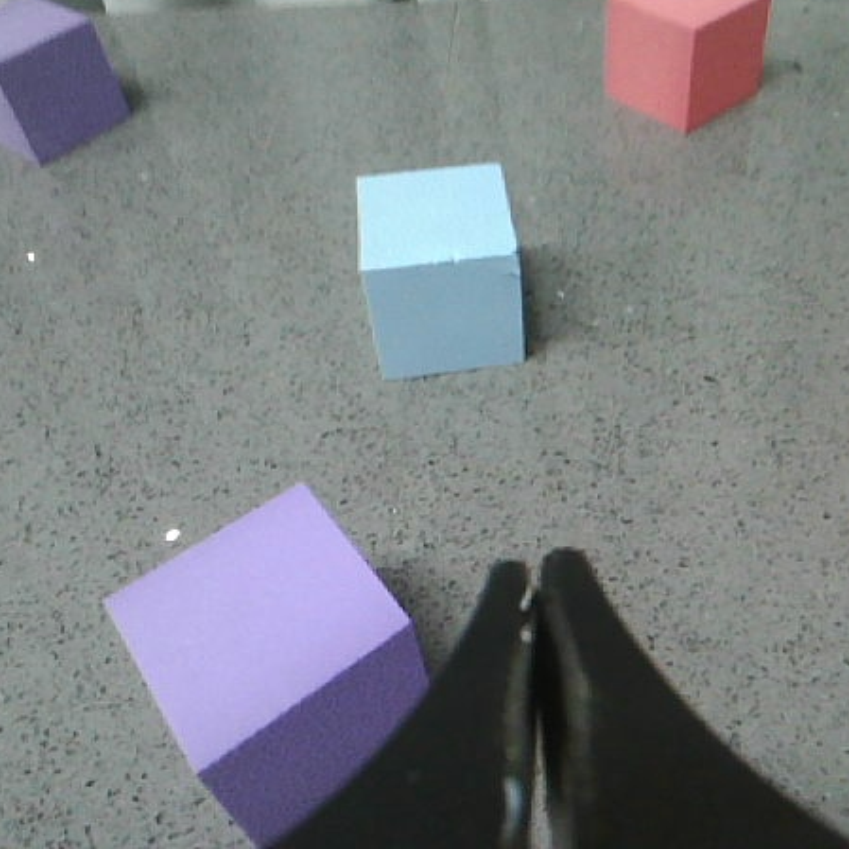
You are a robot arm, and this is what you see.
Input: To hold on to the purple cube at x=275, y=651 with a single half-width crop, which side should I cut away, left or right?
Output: Right.
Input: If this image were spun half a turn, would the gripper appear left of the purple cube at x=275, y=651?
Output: Yes.
